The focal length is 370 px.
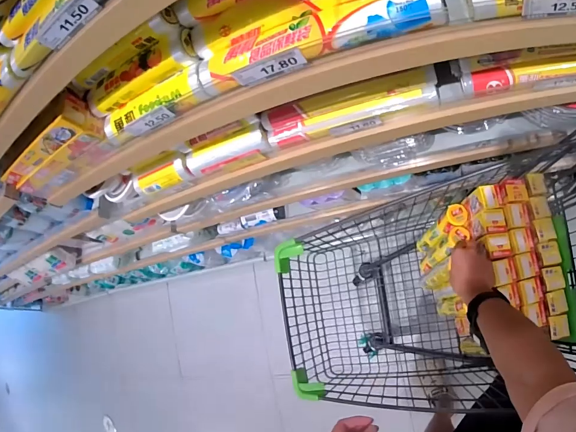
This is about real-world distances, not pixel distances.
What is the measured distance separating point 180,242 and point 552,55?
1.24 meters

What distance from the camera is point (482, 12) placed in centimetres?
32.2

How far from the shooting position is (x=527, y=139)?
27.27 inches

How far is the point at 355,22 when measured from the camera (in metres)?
0.37

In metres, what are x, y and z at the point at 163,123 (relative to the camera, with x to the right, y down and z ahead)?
(-0.195, -0.136, 0.529)

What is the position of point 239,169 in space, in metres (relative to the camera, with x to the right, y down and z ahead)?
(-0.102, -0.094, 0.751)

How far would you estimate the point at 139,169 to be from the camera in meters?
0.79

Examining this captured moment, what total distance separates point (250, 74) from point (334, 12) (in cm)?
12.4

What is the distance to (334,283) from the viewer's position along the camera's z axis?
1050mm

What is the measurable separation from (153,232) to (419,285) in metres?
0.84

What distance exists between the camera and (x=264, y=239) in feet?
4.73

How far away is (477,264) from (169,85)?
22.88 inches

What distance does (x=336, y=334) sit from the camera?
40.33 inches

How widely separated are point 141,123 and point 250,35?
0.21m

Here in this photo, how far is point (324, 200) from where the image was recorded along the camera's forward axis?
105.1 cm

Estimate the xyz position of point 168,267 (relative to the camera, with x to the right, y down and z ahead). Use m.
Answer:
(-0.567, 0.227, 1.672)

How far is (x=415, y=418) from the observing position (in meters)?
1.31

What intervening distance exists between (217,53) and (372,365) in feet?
2.85
